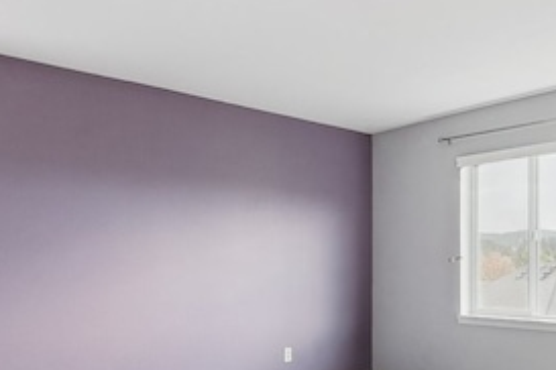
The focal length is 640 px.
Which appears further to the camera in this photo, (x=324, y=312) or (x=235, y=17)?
(x=324, y=312)

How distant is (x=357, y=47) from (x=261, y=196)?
6.19 feet

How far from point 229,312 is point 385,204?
1864mm

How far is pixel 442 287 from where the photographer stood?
5.33m

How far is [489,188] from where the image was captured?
515cm

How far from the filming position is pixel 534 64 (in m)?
4.07

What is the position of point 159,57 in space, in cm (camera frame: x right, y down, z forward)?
(-72, -79, 433)

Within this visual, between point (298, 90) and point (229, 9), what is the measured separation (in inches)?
59.2

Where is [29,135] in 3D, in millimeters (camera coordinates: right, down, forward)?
(-1550, -293, 4413)

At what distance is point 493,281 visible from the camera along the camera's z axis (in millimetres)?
5031

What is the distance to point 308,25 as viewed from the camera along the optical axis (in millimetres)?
3620

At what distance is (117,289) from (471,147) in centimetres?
299

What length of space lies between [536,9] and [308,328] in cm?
337

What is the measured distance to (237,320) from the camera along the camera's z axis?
204 inches

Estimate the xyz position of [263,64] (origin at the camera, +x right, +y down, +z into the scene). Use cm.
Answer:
(-7, -77, 433)

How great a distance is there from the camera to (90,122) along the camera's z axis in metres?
4.68

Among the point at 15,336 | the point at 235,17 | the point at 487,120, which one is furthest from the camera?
the point at 487,120

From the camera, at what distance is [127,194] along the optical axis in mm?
4764

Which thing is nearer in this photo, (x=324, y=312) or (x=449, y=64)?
(x=449, y=64)

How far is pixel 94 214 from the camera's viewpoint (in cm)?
460

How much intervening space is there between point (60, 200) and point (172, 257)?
888mm

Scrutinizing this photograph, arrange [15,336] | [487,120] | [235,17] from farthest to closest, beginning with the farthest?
1. [487,120]
2. [15,336]
3. [235,17]

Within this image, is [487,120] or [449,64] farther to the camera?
[487,120]
